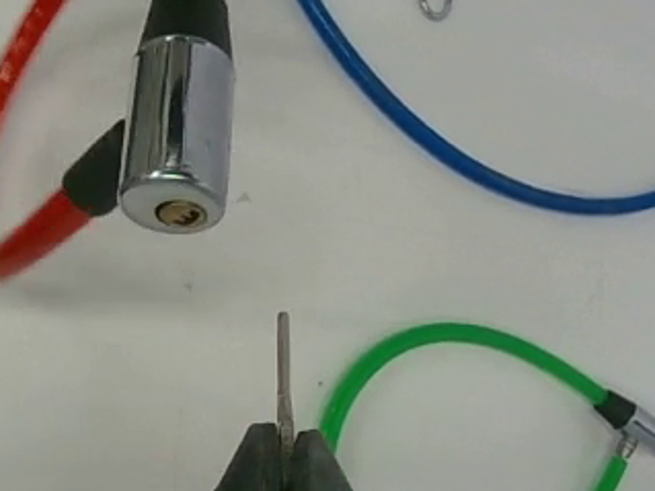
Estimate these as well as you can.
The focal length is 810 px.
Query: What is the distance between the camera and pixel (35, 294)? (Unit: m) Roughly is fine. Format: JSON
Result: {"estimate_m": 0.40}
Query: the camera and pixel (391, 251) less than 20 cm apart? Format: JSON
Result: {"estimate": false}
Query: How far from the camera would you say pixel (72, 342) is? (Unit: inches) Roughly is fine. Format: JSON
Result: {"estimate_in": 16}
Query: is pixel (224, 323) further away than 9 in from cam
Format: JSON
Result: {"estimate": true}
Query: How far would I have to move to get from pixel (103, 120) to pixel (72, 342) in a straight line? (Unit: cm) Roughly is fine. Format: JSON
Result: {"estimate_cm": 12}
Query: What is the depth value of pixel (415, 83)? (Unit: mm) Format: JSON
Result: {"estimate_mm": 521}
